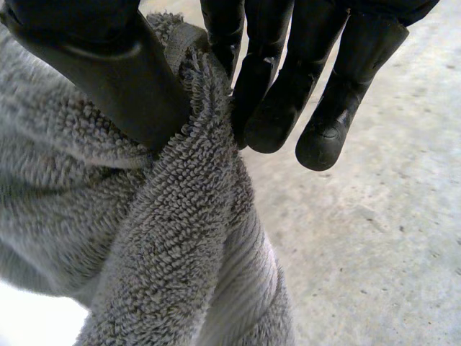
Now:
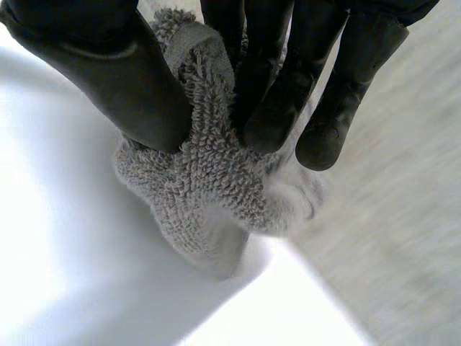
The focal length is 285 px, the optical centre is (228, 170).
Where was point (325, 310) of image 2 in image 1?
out of view
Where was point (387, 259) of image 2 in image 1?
out of view
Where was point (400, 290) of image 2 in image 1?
out of view
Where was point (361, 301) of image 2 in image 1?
out of view
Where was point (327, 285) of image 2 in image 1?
out of view
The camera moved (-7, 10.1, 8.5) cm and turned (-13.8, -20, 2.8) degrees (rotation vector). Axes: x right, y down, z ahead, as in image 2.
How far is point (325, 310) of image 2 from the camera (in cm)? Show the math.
In image 1: out of view, so can't triangulate
Depth by eye: about 50.2 cm
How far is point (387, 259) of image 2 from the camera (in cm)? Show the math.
In image 1: out of view, so can't triangulate
Depth by eye: about 53.4 cm
